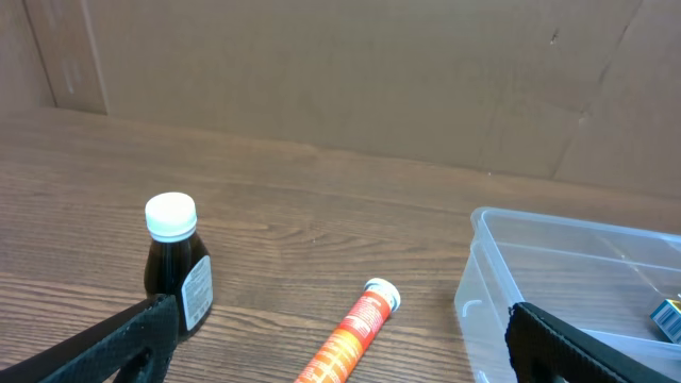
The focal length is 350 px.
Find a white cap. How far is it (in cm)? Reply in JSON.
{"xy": [171, 209], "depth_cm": 21.6}
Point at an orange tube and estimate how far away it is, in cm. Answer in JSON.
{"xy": [330, 367], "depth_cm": 22.6}
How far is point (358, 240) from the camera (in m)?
0.397
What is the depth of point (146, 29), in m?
0.536
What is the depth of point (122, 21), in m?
0.533
